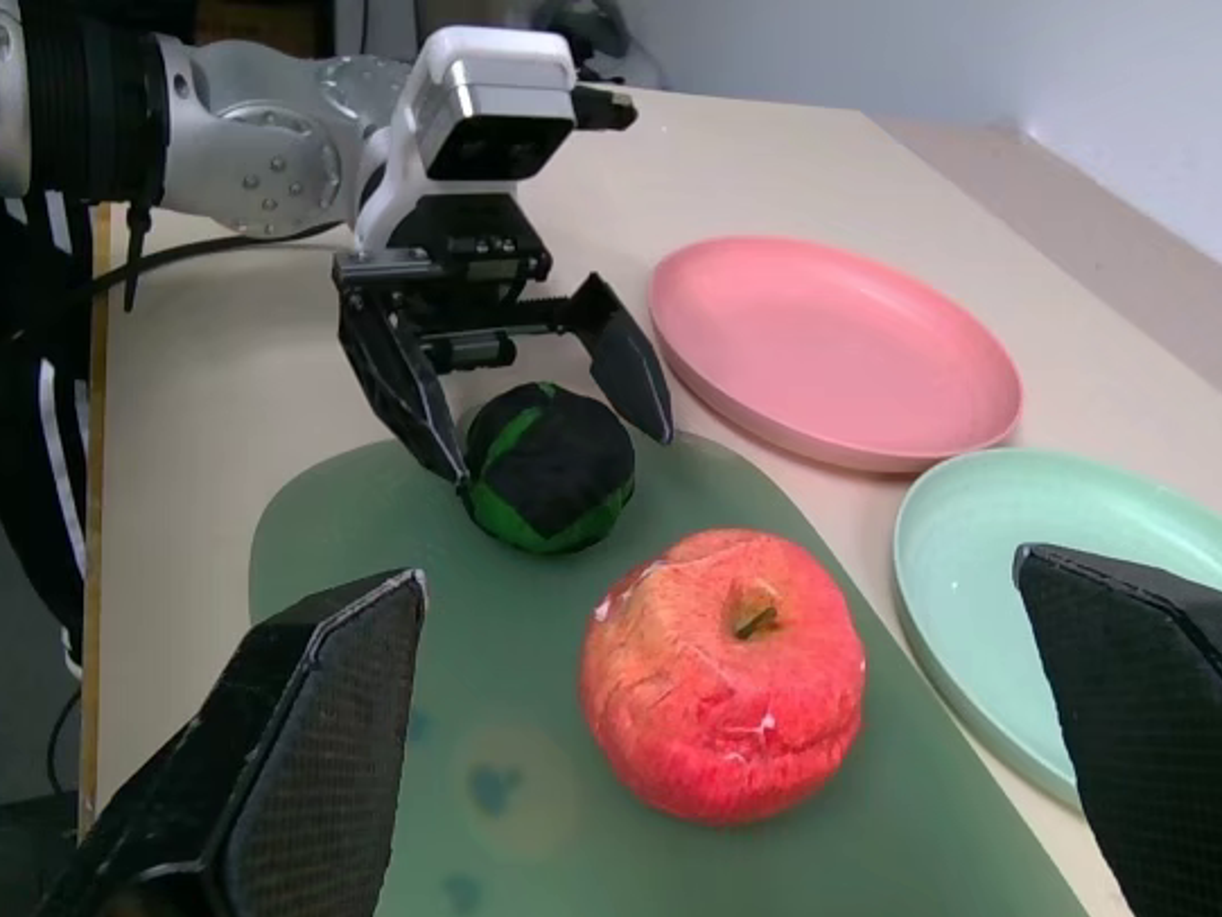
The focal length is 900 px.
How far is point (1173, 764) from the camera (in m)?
0.073
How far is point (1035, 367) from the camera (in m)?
0.515
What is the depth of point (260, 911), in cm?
6.0
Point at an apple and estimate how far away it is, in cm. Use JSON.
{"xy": [721, 676], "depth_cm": 21.3}
